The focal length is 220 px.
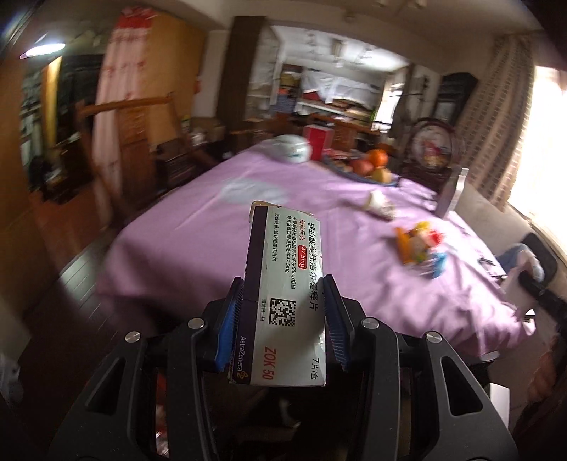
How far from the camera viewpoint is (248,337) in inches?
3.67

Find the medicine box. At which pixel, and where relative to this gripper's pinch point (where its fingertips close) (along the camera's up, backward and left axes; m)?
[284, 291], offset (0.000, 0.014, 0.000)

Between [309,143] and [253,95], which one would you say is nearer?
[309,143]

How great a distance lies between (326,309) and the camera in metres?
0.109

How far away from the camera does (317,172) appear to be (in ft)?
2.346

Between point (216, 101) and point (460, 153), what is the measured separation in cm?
252.0

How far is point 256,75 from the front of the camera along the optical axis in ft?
7.269

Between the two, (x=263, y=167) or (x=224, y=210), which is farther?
(x=263, y=167)

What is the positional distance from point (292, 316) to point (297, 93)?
5.310 m

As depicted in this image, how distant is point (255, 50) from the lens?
6.160 feet

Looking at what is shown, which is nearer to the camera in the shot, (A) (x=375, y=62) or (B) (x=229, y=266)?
(B) (x=229, y=266)

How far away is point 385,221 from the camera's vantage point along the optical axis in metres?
0.510

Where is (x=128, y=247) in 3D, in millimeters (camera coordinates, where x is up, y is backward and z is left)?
(-28, -256, 225)

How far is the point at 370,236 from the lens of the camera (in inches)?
16.98

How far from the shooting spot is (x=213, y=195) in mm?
439

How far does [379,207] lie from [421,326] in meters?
0.325

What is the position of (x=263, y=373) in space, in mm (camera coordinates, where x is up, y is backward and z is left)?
(-65, -81, 10)

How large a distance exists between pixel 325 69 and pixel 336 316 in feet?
17.356
